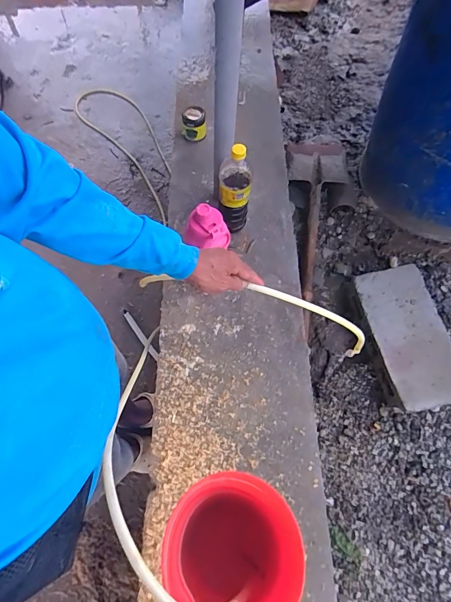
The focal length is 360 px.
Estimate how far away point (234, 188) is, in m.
0.840
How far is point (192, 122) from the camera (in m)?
1.077
